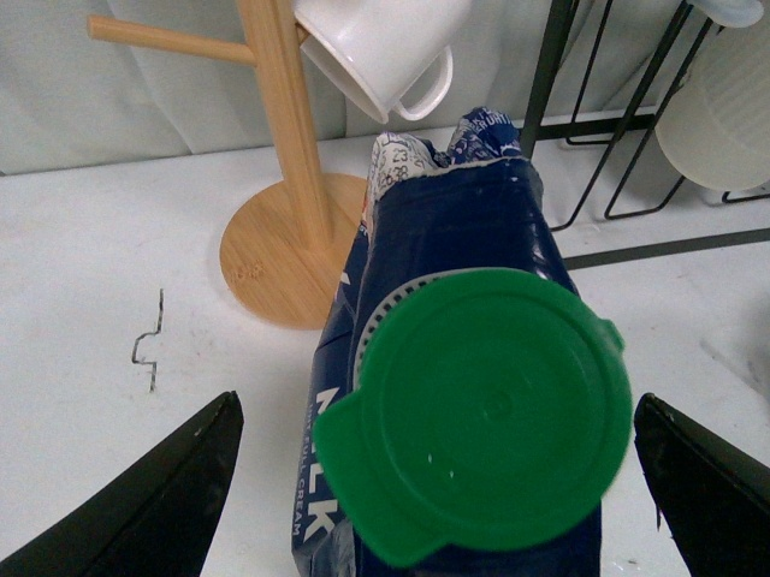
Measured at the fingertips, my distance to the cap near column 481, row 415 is 50 mm.
